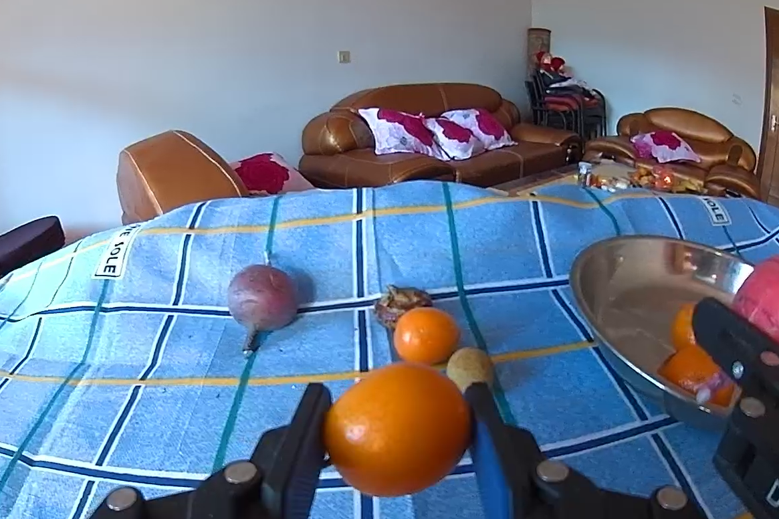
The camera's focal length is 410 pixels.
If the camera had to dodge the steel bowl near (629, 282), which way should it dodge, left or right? left
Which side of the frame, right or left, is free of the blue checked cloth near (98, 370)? right
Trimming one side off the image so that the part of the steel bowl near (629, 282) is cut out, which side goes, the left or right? right
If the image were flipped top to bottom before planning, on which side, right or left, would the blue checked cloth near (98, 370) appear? left
